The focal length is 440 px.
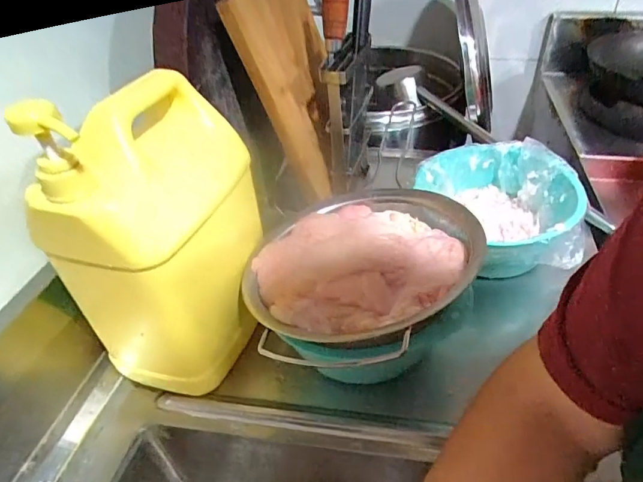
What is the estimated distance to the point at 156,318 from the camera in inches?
16.39

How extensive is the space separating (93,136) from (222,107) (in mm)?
233

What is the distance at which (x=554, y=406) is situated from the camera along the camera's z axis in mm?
296

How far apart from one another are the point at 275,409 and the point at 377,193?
27.2cm

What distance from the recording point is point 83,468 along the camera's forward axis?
0.445m

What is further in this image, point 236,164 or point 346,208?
point 346,208

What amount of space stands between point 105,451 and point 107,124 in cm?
31.6

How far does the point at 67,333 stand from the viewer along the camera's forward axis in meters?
0.521

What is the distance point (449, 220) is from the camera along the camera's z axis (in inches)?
19.31

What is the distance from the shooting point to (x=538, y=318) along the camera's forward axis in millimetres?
613

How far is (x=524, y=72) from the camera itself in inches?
46.69

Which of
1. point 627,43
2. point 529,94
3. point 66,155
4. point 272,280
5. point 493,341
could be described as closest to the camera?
point 66,155

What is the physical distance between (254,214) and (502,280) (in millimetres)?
333

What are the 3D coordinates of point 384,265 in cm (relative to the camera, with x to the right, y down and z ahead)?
(6.2, 2.4, 42.8)

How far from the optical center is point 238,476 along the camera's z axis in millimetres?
534

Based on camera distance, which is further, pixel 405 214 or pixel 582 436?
pixel 405 214

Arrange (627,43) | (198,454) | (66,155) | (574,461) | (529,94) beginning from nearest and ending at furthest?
(574,461)
(66,155)
(198,454)
(627,43)
(529,94)

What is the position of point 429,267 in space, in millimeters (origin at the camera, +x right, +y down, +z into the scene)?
(105, 25, 424)

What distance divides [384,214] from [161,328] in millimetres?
259

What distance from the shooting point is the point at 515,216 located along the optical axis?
618 millimetres

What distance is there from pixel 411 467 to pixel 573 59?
1.020m

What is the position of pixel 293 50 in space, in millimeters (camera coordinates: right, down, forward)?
(-36, -252, 594)

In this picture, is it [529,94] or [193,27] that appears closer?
[193,27]
